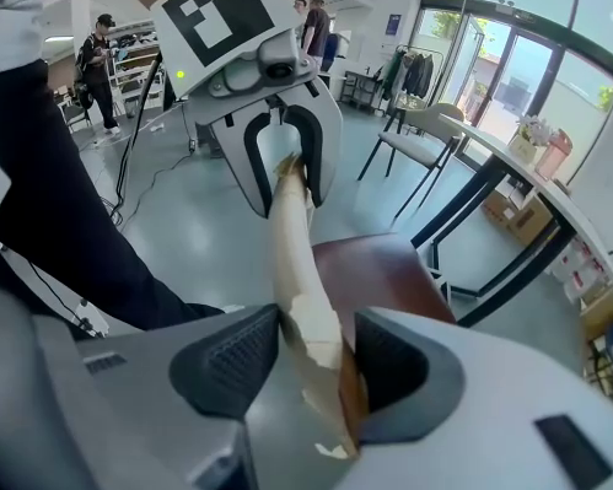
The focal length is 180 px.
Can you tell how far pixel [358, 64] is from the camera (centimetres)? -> Close to 288.5 cm.
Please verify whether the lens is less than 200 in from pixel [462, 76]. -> yes
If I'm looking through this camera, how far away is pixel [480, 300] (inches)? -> That's 36.7 in.
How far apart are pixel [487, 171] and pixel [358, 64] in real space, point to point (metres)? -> Close to 4.539 m.
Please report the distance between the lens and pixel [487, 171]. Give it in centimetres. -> Approximately 44.2 cm.
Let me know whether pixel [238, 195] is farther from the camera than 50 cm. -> yes
